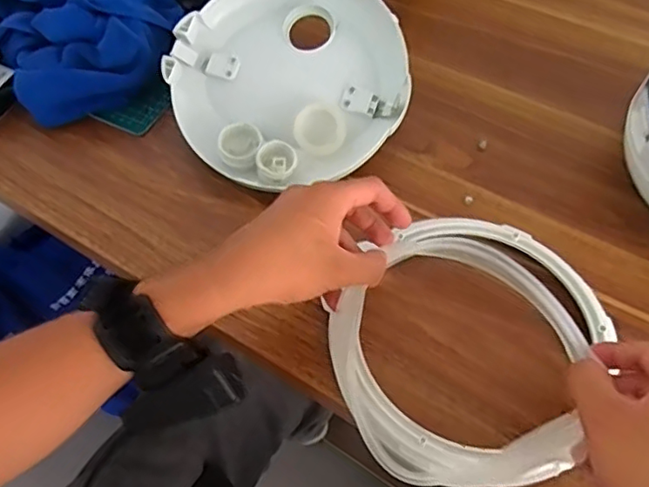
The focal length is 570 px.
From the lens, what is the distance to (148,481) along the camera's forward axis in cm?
54.1

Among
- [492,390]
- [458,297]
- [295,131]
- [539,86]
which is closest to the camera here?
[492,390]

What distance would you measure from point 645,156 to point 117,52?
0.452 meters

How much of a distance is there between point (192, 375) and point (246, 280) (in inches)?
2.48

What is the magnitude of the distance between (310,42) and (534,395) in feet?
1.147

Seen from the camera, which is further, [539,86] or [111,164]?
[539,86]

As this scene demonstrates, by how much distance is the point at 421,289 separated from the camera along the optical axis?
17.60 inches

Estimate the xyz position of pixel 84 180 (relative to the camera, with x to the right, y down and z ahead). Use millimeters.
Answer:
(-221, -58, 505)

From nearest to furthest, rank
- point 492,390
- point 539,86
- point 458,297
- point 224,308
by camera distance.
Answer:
point 224,308 < point 492,390 < point 458,297 < point 539,86

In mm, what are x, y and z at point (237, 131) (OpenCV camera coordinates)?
(-78, -100, 500)

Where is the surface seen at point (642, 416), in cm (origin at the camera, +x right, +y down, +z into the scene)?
(15.6, 8.5, 29.2)

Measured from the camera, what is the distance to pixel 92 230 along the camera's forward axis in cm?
47.6

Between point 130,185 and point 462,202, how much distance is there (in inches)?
11.50

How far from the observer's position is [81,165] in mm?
514

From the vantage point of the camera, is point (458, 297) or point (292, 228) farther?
point (458, 297)

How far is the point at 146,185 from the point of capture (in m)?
0.493

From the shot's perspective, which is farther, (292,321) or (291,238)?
(292,321)

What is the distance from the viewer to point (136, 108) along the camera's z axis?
537mm

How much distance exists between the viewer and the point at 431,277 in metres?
0.454

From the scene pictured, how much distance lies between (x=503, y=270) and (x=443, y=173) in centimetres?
12.6

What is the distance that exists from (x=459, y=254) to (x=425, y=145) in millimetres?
140

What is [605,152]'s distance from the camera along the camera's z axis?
1.703 ft

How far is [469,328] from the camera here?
0.430m
